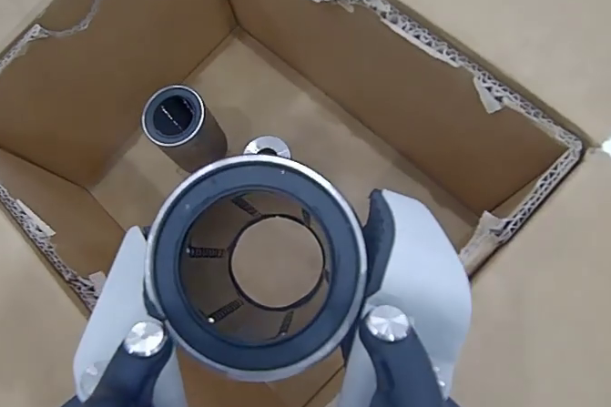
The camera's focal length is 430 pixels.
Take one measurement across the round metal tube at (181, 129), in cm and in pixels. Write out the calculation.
Physical span ≈ 4.6 cm
Opposite edges: (157, 145), (209, 112)
Apparent span = √((209 − 157)² + (145 − 112)²) = 62 px
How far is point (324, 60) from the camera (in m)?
0.337
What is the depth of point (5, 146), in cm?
31.6
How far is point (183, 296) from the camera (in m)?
0.100
